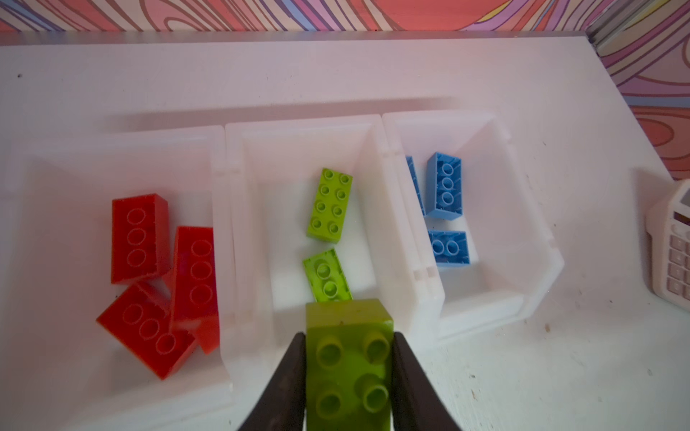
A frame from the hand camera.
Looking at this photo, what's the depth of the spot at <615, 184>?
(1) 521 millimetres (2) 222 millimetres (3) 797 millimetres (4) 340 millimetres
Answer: 4
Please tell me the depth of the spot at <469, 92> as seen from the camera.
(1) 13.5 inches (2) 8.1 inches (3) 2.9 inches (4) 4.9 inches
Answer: 1
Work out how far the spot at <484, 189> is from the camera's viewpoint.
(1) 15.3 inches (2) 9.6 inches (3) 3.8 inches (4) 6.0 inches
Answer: 2
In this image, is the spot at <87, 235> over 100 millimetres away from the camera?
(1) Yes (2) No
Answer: 1
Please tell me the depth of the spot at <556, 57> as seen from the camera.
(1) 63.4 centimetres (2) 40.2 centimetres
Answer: 2
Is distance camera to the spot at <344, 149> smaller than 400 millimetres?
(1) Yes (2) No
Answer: 1
